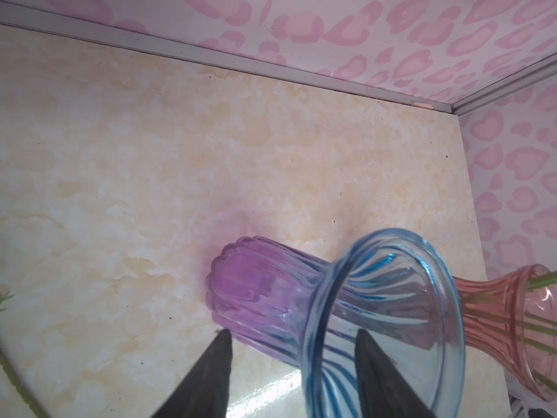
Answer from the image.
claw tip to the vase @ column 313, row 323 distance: 1.9 cm
